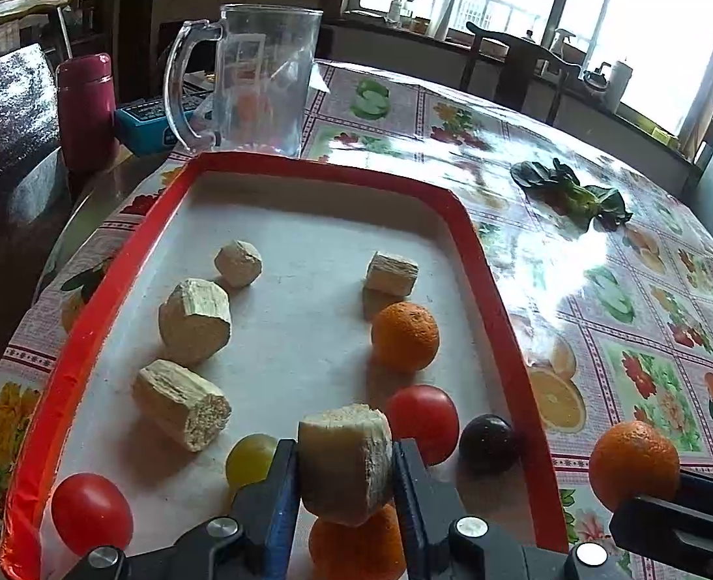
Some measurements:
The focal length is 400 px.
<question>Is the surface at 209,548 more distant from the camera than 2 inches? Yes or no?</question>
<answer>Yes.</answer>
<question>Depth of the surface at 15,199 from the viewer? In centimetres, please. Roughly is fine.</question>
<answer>32 centimetres.</answer>
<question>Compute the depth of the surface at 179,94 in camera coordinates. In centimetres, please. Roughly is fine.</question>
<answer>25 centimetres.</answer>
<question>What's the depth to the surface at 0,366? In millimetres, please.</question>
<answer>150 millimetres.</answer>
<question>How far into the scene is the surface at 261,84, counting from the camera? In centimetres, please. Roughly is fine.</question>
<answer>28 centimetres.</answer>
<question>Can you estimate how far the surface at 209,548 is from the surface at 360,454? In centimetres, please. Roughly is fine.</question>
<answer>5 centimetres.</answer>
